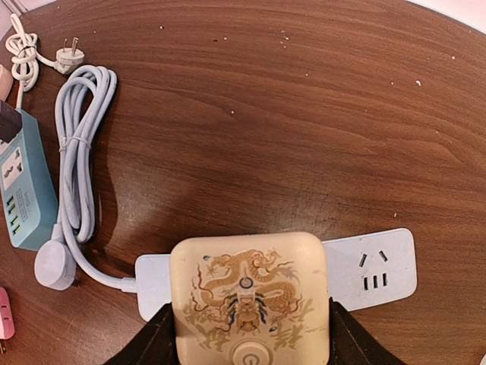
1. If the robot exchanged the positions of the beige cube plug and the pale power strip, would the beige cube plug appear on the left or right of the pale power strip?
Right
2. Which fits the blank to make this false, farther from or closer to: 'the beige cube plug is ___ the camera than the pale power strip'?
Farther from
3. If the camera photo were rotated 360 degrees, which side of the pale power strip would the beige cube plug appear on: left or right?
Left
